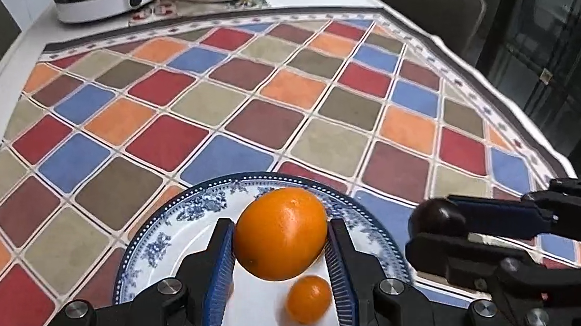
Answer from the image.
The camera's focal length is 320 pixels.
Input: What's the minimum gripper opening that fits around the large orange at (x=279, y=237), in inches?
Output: approximately 1.2in
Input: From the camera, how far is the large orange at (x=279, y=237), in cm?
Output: approximately 9.9cm
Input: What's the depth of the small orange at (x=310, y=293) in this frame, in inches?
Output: approximately 7.5in
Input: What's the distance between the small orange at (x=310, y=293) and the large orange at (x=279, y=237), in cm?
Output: approximately 11.4cm
